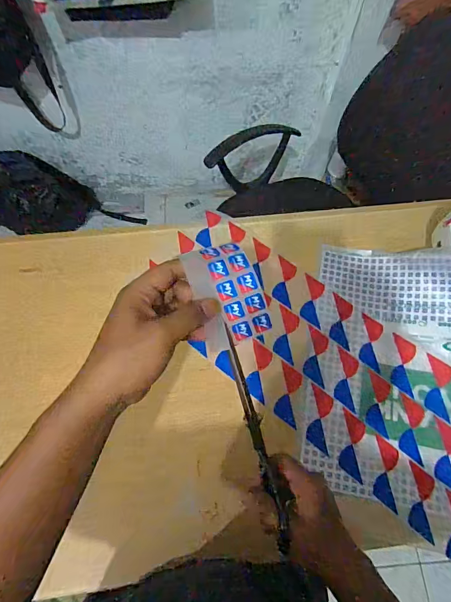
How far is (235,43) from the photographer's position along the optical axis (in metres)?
1.069

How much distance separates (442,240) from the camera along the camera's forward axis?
0.636 metres

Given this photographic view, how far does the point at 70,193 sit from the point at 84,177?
92 millimetres

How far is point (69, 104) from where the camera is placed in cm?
115.8

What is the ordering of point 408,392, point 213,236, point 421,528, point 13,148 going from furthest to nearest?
point 13,148
point 213,236
point 408,392
point 421,528

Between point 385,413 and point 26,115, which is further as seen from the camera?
point 26,115

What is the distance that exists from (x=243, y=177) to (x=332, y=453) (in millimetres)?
1231

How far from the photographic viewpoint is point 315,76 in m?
1.110

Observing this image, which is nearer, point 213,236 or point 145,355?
point 145,355

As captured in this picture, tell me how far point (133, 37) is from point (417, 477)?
1286 mm

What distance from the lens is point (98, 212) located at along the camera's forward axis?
153.0 cm

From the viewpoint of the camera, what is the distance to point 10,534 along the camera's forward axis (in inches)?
9.97

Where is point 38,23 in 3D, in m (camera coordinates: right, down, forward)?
(-0.498, -0.740, 0.958)

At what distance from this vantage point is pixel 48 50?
1.013 m

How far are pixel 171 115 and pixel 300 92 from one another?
454 millimetres

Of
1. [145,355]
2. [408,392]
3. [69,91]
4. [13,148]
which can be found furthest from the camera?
[13,148]

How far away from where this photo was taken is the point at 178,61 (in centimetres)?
113.5

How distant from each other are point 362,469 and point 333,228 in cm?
46.0

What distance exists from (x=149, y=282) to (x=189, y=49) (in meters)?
1.095

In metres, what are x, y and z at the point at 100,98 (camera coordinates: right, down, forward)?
(-0.415, -0.669, 1.192)

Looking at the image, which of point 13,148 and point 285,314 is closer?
point 285,314

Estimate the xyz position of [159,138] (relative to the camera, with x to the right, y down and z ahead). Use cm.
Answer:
(-25.4, -62.4, 138.4)

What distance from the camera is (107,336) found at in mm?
284
